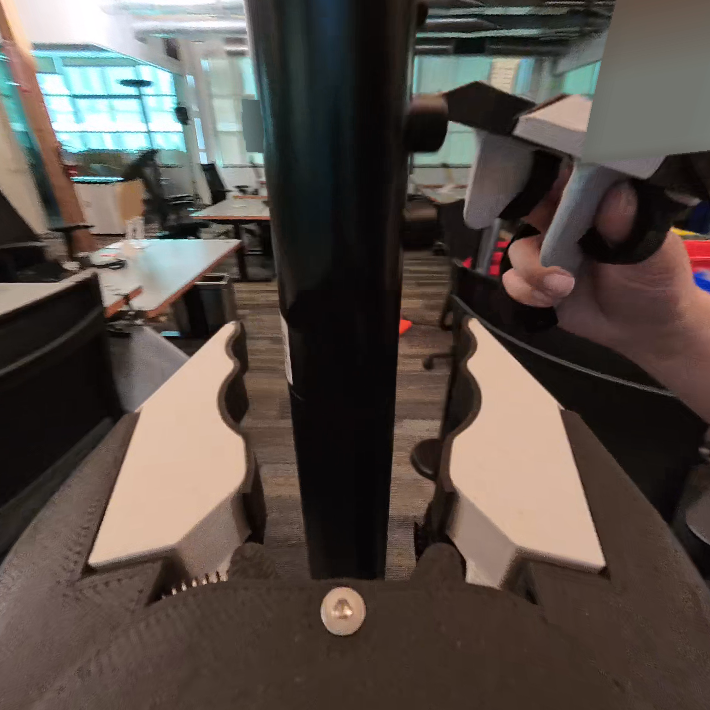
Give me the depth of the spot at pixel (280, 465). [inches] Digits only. 64.8
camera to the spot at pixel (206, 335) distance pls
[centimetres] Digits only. 274.6
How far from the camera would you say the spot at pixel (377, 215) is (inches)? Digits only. 4.9
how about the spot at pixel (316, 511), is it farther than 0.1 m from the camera yep
